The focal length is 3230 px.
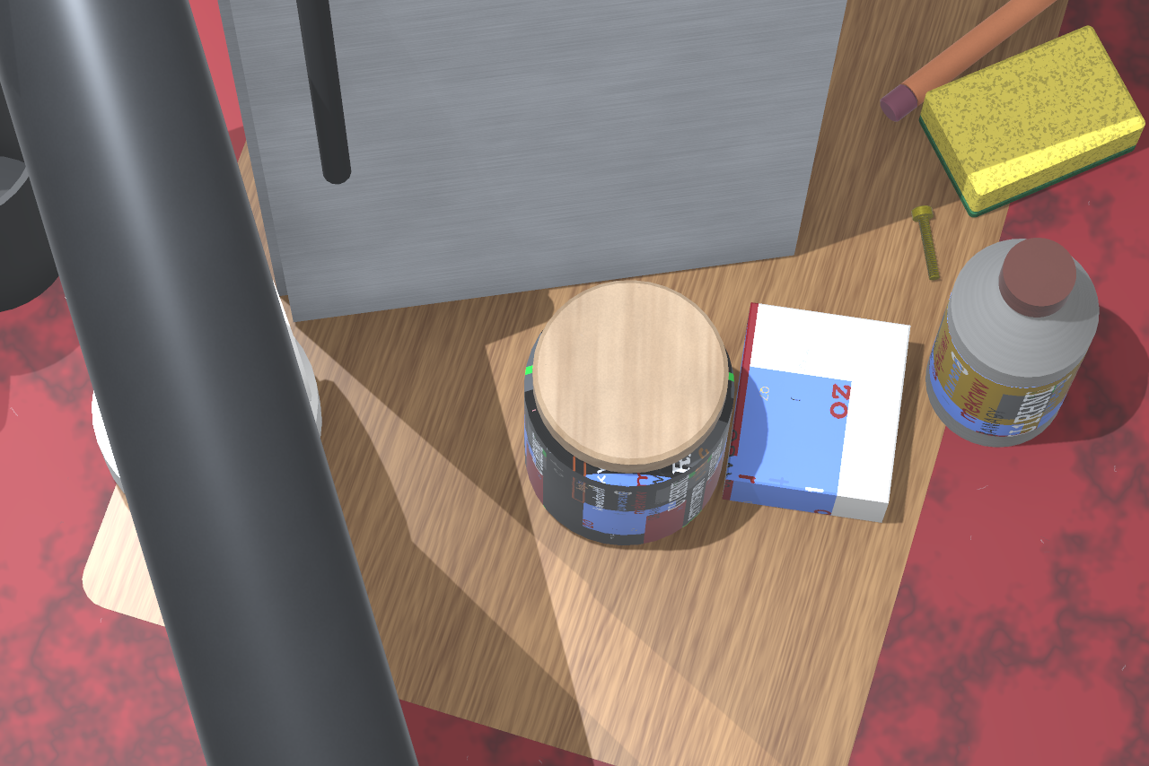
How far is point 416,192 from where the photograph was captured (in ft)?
4.339

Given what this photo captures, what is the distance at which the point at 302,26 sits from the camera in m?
1.089

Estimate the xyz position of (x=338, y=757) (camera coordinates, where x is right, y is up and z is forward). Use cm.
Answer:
(-6.5, -10.4, 89.5)

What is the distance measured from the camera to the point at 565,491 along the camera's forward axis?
1.360m

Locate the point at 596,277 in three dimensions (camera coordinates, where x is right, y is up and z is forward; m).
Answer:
(0.010, 0.047, 1.444)

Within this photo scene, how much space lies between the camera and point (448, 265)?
140.3 centimetres

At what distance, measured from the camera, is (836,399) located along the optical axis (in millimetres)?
1403

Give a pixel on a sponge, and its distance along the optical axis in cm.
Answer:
[1030, 121], 144.9 cm

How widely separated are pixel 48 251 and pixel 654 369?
28.7 cm

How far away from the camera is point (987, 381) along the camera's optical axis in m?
1.357

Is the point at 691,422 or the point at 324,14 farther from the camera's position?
the point at 691,422

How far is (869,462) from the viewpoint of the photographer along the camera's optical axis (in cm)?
139.3

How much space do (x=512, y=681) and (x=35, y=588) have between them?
0.211 meters

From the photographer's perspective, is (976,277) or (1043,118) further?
(1043,118)

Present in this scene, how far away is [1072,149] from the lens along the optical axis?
144.5cm

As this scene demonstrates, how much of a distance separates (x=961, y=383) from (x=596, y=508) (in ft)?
0.543

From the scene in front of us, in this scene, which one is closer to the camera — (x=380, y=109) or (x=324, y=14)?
(x=324, y=14)

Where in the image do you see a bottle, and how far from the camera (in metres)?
[1011,341], 1.332 metres

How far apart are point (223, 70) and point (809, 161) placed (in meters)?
0.295
